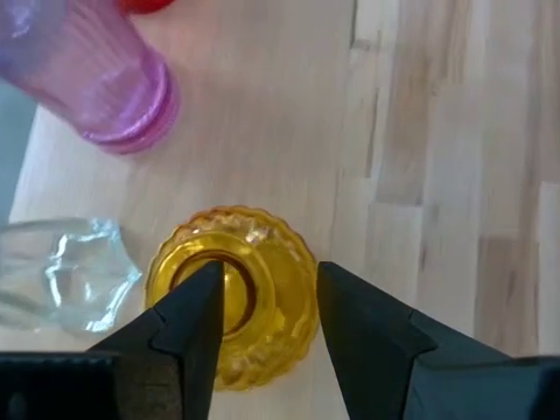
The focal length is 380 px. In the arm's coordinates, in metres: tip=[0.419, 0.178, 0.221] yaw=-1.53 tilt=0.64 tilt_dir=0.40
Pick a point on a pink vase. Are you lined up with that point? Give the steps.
Pink vase: pixel (64, 47)
Spot straight below the gripper: (277, 279)
Offset right in the picture: about -0.080 m
Offset up in the picture: about 0.090 m
Picture right, in the arm's axes = (cos(yaw), sin(yaw)) = (cos(-1.53), sin(-1.53)) = (0.041, -0.999)
Picture up, in the arm's axes = (-sin(yaw), cos(yaw)) = (0.999, 0.041)
Move = offset right * picture right + offset up * picture up = -0.080 * (0.041, -0.999) + 0.090 * (0.999, 0.041) = (0.087, 0.084) m
Goal = tip + move = (0.419, 0.178) + (0.087, 0.084) = (0.506, 0.262) m
Length of the move = sqrt(0.087^2 + 0.084^2) = 0.121 m
Lined up (within 0.02 m)? 0.121 >= 0.02, so no
